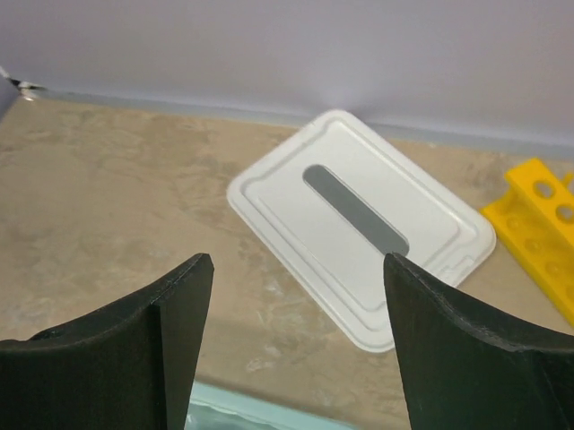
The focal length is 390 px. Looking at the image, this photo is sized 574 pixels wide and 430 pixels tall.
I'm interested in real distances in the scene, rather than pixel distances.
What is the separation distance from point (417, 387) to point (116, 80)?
670 millimetres

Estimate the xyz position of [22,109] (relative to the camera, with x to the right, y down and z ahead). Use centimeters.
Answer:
(-44.5, -17.8, 67.1)

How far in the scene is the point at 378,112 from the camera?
54.8 cm

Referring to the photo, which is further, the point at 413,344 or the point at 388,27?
the point at 388,27

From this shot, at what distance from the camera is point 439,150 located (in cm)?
52.3

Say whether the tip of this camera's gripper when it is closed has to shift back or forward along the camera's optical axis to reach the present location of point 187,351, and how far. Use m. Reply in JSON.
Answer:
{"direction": "back", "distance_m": 0.031}

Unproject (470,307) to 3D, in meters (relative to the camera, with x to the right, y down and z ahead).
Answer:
(0.043, 0.022, 0.090)

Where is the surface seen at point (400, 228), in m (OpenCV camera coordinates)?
(0.136, 0.017, 0.460)

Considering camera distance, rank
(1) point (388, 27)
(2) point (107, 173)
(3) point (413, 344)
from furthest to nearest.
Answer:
(2) point (107, 173), (1) point (388, 27), (3) point (413, 344)

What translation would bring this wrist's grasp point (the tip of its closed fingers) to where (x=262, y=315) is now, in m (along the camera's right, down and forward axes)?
(-0.032, 0.099, 0.300)

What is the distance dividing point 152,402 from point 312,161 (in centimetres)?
45.4

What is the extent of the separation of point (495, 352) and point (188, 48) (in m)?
0.56

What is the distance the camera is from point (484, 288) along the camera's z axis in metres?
0.43

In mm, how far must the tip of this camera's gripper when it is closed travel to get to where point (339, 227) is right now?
329

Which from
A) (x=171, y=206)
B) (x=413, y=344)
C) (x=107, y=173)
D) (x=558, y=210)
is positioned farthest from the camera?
(x=107, y=173)

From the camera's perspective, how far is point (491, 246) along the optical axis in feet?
1.44

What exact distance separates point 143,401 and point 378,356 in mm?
367

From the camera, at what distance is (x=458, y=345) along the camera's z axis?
78mm

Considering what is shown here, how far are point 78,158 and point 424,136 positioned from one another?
0.51 meters

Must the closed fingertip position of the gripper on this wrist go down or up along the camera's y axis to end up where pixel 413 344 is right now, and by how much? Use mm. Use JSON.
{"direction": "down", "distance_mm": 19}

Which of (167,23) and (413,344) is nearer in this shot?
(413,344)

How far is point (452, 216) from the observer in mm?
459

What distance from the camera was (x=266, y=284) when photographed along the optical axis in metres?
0.47

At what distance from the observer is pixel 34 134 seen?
25.16 inches

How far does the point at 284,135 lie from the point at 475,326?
512 millimetres

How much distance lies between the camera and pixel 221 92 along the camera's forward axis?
1.960ft

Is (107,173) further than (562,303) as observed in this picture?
Yes
